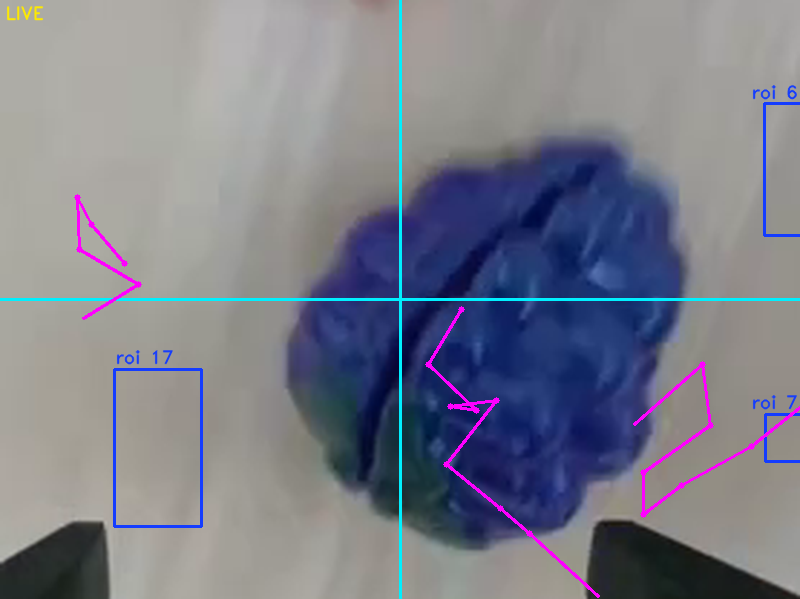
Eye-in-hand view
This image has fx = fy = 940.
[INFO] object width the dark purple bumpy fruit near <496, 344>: 5.8cm
